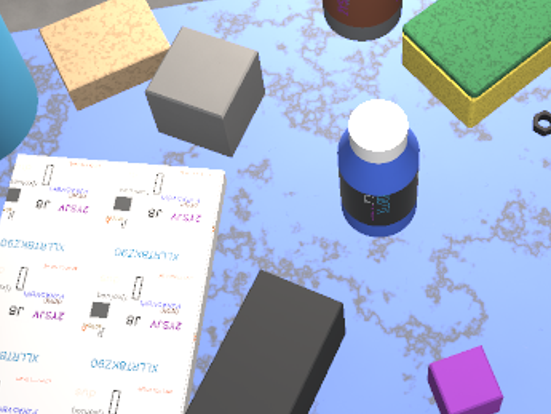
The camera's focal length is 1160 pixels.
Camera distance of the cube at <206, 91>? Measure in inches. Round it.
Somewhere near 25 inches.
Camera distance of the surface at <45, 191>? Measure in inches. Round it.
Somewhere near 26 inches.
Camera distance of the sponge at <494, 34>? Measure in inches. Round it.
Somewhere near 26 inches.
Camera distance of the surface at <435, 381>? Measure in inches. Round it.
Somewhere near 23 inches.
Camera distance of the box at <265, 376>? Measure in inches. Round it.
Somewhere near 23 inches.
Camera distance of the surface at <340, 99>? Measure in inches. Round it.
Somewhere near 27 inches.
